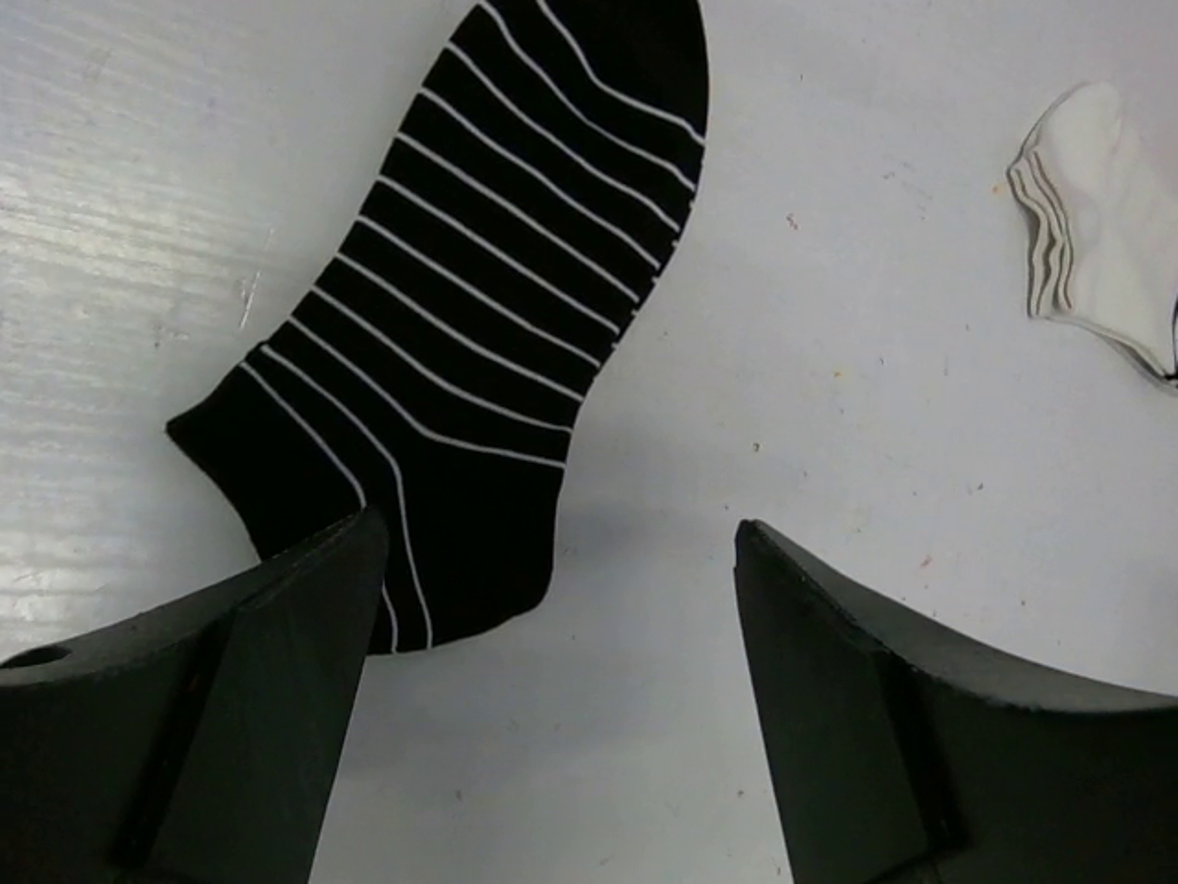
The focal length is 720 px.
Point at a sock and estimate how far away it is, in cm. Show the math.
Position in the image: (1101, 212)
Edges: (1079, 88), (1115, 343)
Size in the image = √((1115 - 1079)² + (343 - 88)²) = 258 px
Physical size ≈ 11.1 cm
Distance from the camera = focal length · physical size / size in the image = 720 · 11.1 / 258 = 31.0 cm
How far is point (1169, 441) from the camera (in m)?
0.365
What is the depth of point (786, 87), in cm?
23.1
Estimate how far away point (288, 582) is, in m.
0.102
